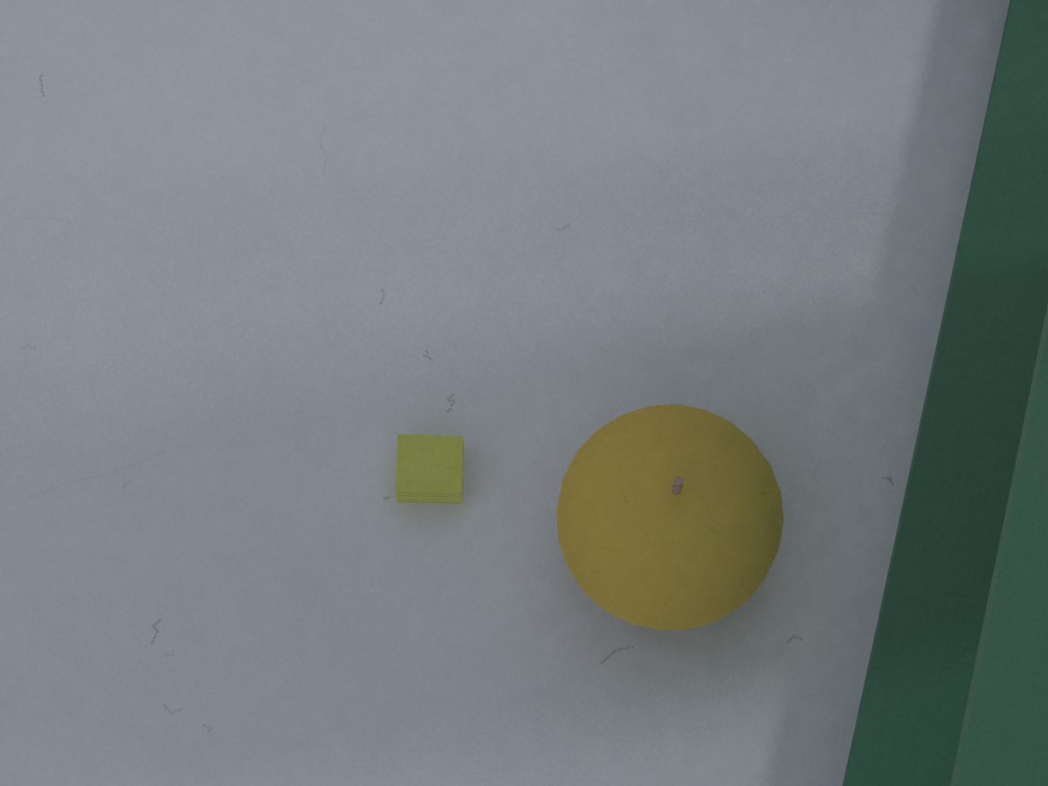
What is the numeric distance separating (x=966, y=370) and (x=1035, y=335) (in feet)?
0.075

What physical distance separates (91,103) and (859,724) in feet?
0.947

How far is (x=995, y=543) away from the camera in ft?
2.491

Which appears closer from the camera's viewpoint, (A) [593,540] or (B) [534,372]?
(A) [593,540]

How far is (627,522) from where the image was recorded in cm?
71.3

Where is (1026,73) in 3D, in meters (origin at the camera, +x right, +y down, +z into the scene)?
(0.148, -0.094, 0.801)

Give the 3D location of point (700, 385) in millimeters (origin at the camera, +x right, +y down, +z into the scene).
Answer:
(51, -2, 780)

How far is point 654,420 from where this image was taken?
72.6cm

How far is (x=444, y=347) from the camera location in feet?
2.568

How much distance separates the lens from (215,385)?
779 millimetres

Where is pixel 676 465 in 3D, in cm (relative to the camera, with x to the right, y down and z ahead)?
(4.0, 1.9, 71.5)

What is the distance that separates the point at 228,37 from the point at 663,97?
0.131m

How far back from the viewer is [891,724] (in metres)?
0.744

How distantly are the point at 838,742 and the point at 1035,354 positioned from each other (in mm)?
126

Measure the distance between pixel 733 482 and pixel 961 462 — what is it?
8.4cm

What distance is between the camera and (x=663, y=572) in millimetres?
712

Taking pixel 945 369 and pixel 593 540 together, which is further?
pixel 945 369

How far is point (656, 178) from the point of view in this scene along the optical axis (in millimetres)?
799

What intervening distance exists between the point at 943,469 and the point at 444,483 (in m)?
0.141

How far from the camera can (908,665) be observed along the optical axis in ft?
2.457
